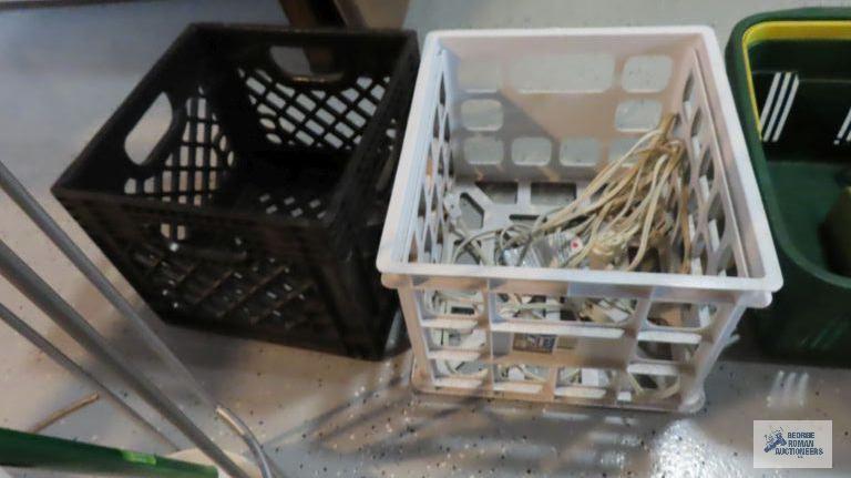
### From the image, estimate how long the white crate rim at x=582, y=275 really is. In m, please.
around 0.319 m

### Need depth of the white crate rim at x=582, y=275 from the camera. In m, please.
around 0.697 m

